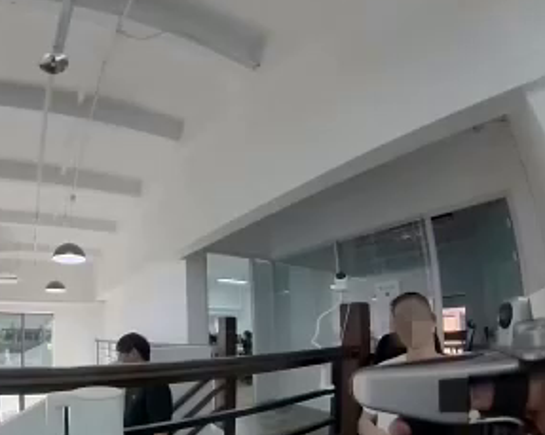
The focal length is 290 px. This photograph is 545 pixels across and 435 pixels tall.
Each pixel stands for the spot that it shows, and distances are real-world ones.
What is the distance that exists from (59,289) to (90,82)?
164.93 inches

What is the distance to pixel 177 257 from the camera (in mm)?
3881

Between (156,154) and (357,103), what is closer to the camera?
(357,103)

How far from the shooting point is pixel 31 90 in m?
2.63

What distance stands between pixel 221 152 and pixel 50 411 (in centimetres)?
308.4

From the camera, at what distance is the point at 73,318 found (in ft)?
15.23

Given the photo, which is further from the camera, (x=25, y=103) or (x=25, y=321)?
(x=25, y=321)

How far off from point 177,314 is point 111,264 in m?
2.79

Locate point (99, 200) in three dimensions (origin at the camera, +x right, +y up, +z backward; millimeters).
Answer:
(-3019, 468, -4634)

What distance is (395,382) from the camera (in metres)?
0.16

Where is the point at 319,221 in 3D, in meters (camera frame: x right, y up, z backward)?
(0.670, -0.046, -4.353)

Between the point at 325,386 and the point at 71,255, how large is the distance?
384.1 centimetres

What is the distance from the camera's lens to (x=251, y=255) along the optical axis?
500.1 cm

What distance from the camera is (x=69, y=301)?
4.77 meters

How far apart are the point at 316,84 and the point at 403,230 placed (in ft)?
7.52

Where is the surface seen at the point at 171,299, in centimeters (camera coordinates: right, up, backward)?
(-143.0, -116.7, -390.0)

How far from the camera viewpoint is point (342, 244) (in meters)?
4.44

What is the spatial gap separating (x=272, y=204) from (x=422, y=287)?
222.8 centimetres

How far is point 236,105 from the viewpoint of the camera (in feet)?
10.53

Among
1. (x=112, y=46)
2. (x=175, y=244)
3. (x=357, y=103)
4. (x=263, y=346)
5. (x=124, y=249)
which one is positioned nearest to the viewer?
(x=357, y=103)

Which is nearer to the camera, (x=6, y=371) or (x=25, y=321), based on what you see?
(x=6, y=371)

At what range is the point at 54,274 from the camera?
4815 mm

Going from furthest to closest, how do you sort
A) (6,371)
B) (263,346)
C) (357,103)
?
(263,346)
(357,103)
(6,371)
